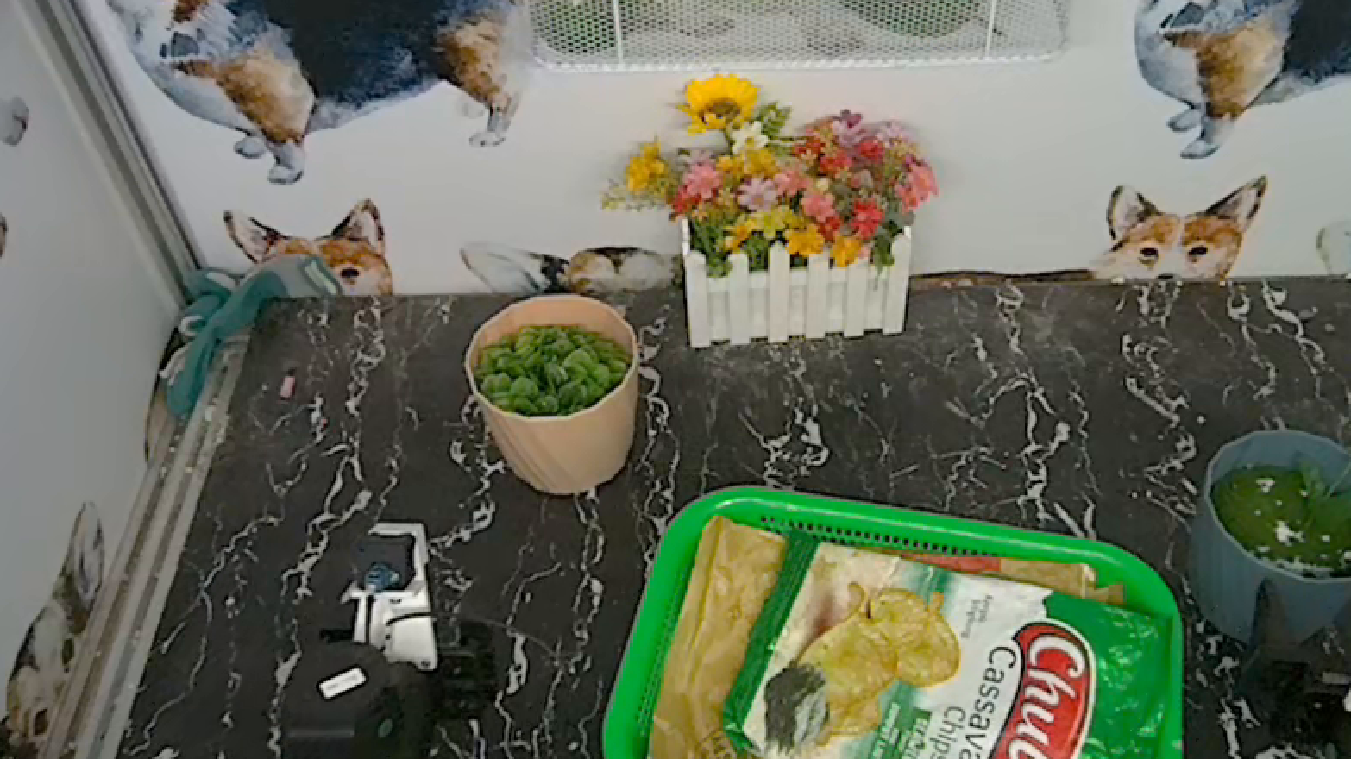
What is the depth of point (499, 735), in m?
0.953
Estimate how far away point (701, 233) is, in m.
1.126
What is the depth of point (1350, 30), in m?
1.078
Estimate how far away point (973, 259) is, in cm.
127.3
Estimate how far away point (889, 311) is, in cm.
119.3
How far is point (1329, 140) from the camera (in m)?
1.153
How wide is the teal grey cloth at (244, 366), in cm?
15.5
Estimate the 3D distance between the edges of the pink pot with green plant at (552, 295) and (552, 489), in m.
0.163
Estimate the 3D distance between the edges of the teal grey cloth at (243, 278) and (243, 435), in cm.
16.3
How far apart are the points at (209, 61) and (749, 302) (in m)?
0.496
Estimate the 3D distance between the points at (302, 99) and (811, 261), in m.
0.460
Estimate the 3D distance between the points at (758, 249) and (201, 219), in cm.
52.6
